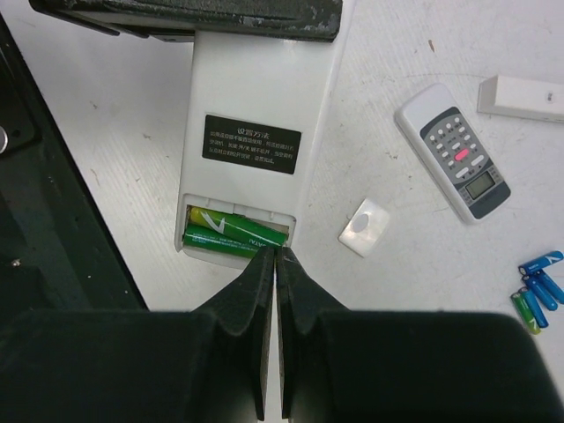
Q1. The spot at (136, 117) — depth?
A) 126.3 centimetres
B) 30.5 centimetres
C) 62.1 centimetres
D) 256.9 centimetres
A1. B)

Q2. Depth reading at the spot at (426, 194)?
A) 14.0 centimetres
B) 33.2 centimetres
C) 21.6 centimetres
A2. B)

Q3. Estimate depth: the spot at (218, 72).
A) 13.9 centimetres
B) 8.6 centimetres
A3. A)

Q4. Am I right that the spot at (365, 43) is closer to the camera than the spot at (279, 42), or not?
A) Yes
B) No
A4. B)

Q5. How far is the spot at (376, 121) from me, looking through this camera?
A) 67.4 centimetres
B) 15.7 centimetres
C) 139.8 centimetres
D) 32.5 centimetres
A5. D)

